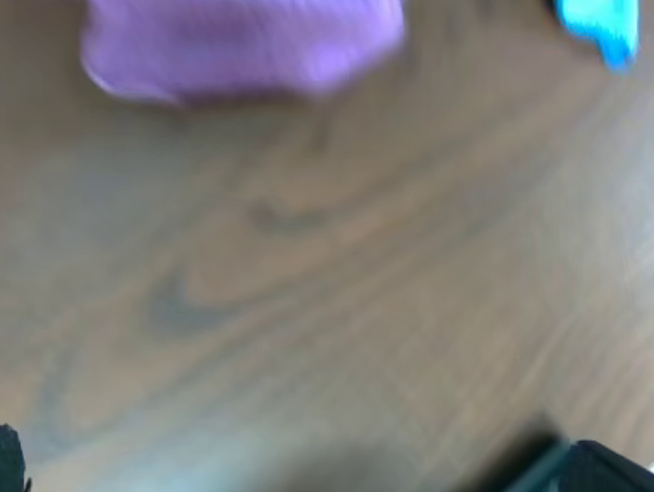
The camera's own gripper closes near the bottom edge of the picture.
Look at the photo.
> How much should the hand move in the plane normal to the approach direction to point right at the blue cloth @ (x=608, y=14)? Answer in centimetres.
Right by 19.0 cm, up by 7.7 cm.
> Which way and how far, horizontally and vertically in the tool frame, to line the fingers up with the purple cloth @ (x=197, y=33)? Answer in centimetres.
Left by 4.9 cm, up by 6.7 cm.
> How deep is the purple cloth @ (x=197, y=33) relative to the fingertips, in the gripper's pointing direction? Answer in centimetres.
24.1 cm.
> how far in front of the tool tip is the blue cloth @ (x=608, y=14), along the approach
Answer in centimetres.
29.6 cm.
